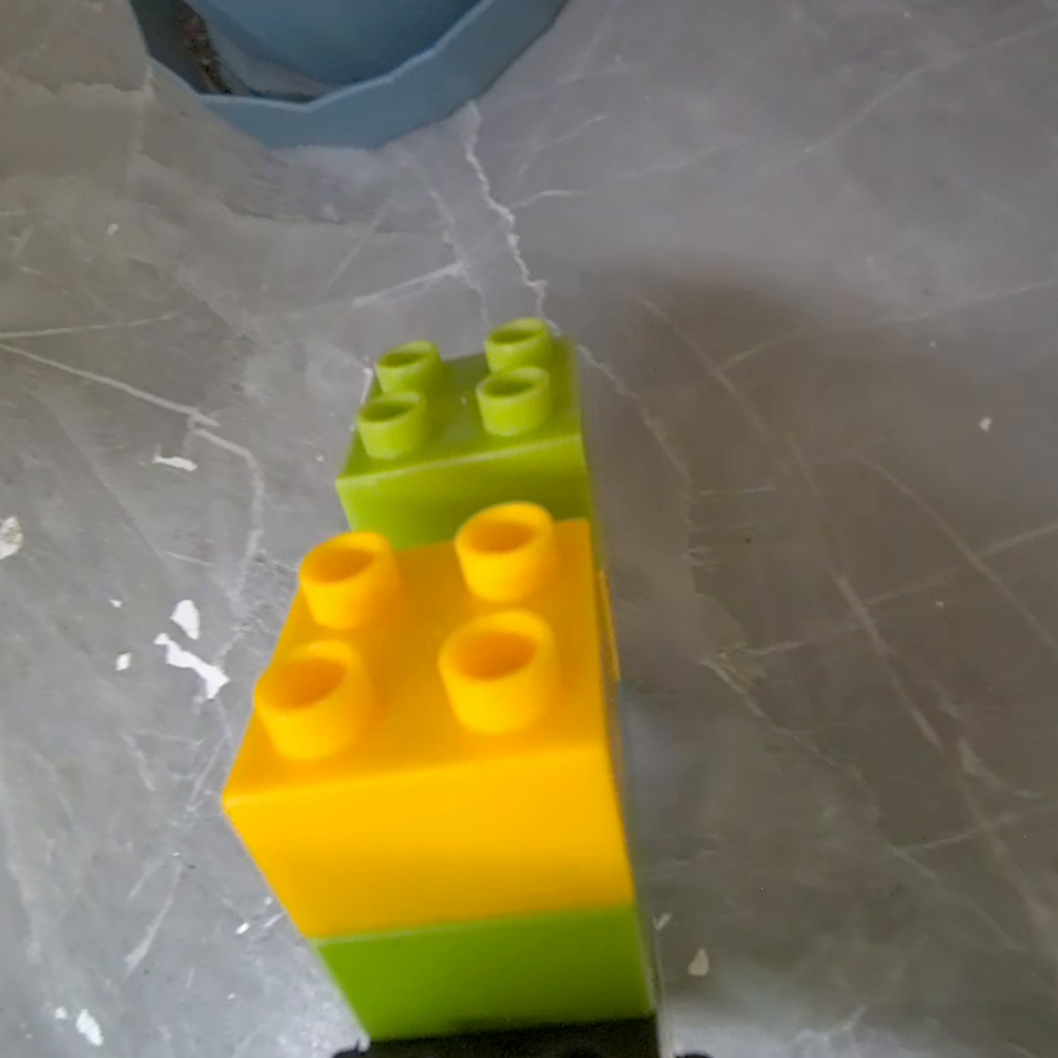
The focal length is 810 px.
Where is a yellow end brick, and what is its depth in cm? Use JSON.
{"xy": [423, 788], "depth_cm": 6.7}
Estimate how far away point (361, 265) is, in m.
0.203
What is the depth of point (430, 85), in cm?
18.8
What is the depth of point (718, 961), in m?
0.157
